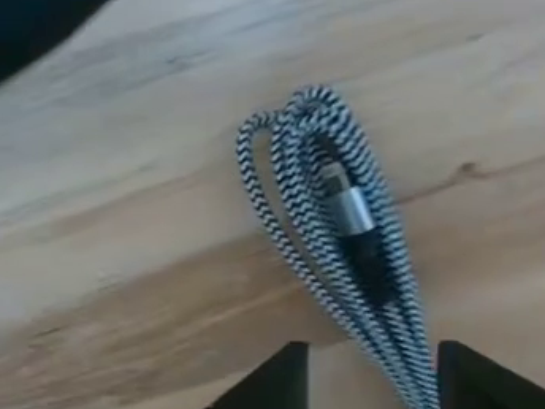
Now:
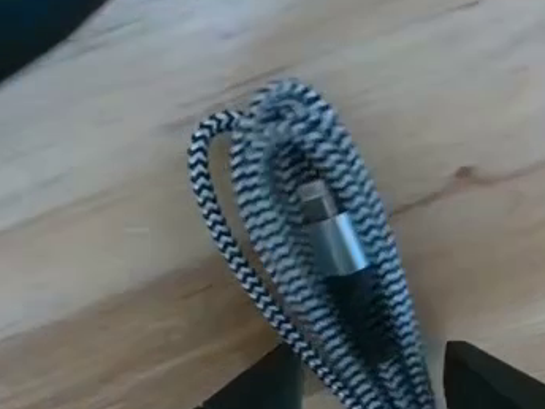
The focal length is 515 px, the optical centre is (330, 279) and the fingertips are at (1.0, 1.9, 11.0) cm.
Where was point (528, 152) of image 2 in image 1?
[524, 151]
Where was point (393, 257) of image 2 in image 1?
[395, 221]
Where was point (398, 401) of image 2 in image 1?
[400, 336]
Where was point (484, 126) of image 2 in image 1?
[483, 132]
